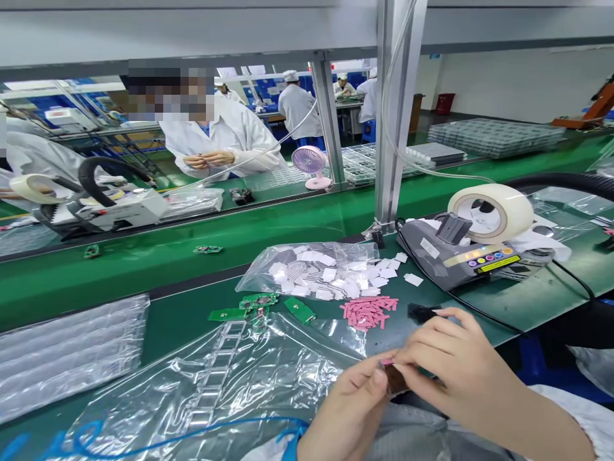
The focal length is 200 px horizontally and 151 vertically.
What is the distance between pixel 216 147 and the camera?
1039 millimetres

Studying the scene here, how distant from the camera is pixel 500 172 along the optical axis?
869 mm

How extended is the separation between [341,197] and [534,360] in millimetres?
1125

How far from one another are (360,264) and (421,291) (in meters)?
0.143

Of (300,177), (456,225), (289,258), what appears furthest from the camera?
(300,177)

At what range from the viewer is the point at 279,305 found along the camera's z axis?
0.425 meters

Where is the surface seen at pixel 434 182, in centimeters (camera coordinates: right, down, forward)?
(51.7, -26.7, 74.2)

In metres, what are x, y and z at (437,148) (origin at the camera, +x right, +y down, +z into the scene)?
(0.626, -0.532, 0.868)

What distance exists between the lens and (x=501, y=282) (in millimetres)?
345

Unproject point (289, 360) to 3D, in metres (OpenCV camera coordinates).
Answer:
(-0.026, 0.282, 0.343)

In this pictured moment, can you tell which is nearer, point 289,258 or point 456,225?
point 456,225

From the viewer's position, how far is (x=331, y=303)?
40.0cm

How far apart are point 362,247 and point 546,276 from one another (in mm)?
406

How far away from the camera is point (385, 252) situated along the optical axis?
0.475m

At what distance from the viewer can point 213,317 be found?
1.447 feet

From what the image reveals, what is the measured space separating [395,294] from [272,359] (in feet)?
0.833

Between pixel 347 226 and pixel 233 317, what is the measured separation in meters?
0.696

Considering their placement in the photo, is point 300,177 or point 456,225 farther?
point 300,177

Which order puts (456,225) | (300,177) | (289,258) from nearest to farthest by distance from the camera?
1. (456,225)
2. (289,258)
3. (300,177)

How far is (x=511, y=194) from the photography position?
224 millimetres

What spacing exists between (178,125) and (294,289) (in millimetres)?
1092

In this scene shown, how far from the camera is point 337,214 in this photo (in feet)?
2.896
